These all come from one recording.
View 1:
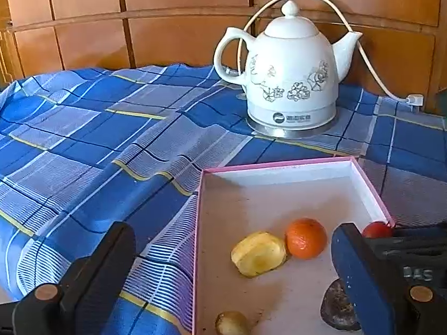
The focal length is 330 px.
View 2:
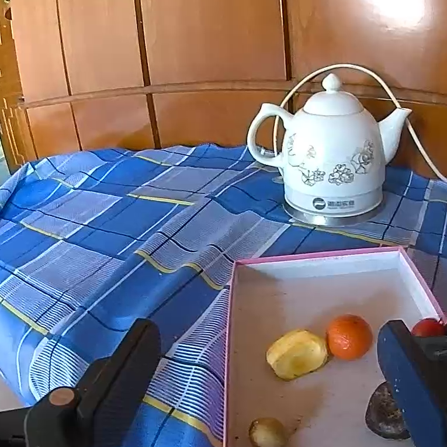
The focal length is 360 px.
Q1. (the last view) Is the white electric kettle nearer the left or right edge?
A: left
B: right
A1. B

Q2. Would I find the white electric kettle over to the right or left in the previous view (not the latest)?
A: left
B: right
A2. B

